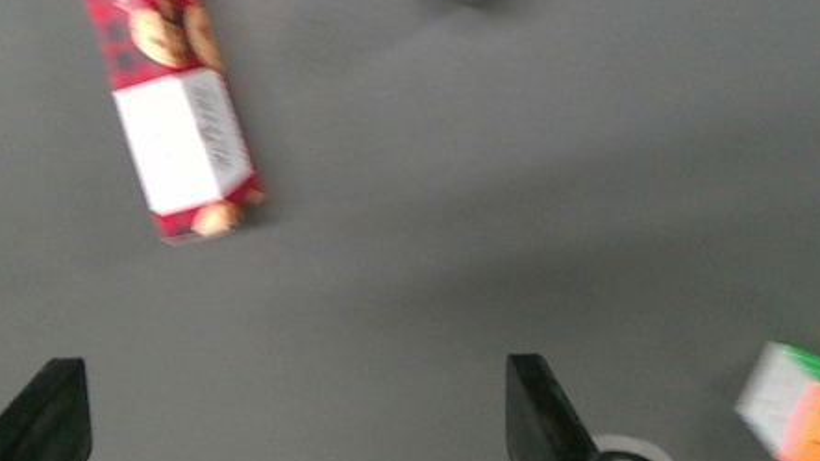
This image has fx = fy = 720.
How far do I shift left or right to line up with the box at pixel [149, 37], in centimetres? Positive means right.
-9.8

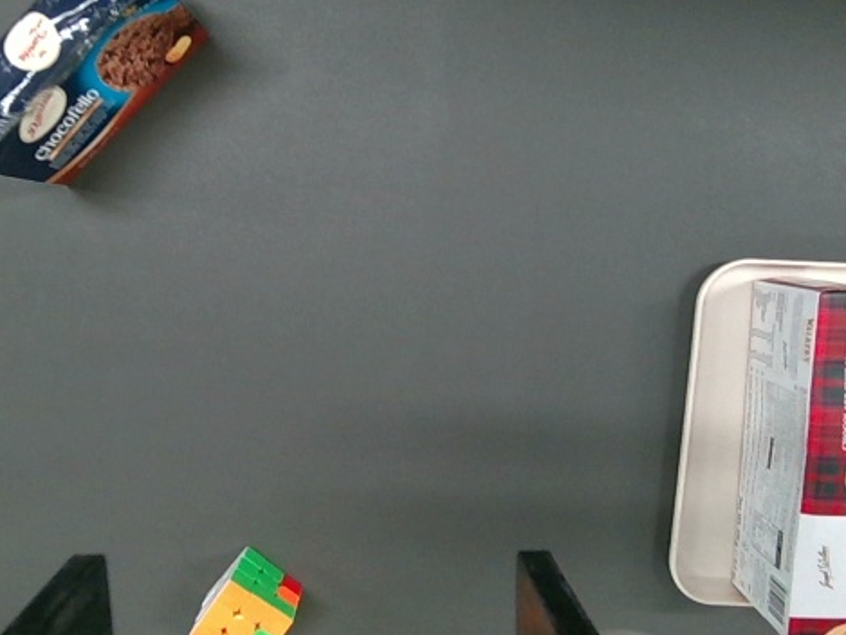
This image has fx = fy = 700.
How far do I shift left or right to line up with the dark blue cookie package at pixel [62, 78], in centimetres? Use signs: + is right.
-15.8

